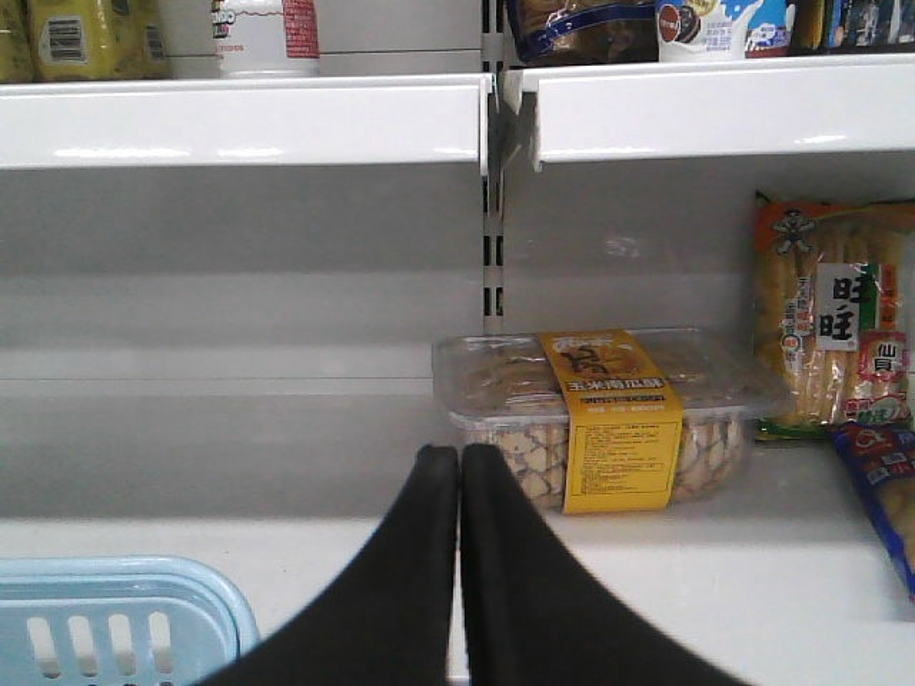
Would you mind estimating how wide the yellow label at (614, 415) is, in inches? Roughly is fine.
3 in
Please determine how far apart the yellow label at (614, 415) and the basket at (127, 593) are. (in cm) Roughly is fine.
29 cm
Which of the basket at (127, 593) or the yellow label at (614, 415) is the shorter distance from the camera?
the basket
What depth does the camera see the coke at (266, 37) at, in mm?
344 mm
